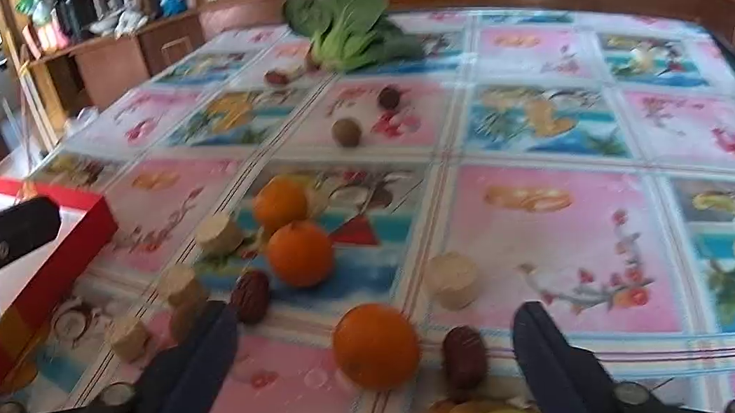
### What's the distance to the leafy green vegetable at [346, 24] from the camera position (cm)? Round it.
43 cm

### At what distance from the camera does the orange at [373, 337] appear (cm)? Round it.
15 cm

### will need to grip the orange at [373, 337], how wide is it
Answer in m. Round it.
0.03 m

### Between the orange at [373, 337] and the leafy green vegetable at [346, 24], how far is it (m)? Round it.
0.36 m

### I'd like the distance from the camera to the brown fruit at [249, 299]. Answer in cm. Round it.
19 cm

